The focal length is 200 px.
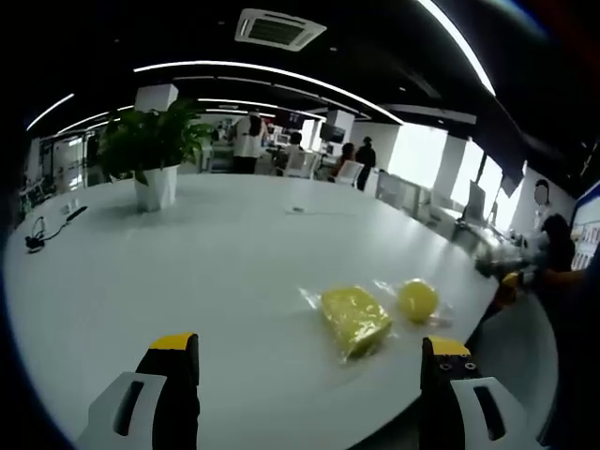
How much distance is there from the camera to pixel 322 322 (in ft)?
0.865

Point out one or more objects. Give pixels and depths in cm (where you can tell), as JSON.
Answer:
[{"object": "white table", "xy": [206, 272], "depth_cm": 29.6}, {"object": "cable", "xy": [37, 230]}, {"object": "potted plant", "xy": [155, 155], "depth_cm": 35.3}, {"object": "squarish block", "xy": [354, 317], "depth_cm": 23.3}]

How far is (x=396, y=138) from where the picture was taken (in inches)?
190.07

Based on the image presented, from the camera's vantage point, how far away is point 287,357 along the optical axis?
0.667 feet

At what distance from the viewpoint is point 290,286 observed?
0.318m

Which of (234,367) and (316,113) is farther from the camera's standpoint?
(316,113)

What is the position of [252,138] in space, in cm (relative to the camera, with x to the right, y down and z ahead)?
(-77.3, -142.7, 229.3)

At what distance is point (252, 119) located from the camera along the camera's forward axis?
217.4 centimetres

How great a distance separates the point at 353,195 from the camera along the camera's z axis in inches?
43.35

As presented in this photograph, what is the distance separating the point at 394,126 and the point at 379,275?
242.82 inches

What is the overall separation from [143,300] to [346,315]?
11.25 inches

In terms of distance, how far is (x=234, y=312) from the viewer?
0.243 meters

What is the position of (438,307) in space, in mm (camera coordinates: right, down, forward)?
(267, 129, 340)

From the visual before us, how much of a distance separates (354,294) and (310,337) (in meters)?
0.085

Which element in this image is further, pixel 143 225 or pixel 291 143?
pixel 291 143

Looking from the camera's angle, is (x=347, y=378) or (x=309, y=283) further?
(x=309, y=283)

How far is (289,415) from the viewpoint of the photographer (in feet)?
0.458

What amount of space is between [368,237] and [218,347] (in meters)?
0.500
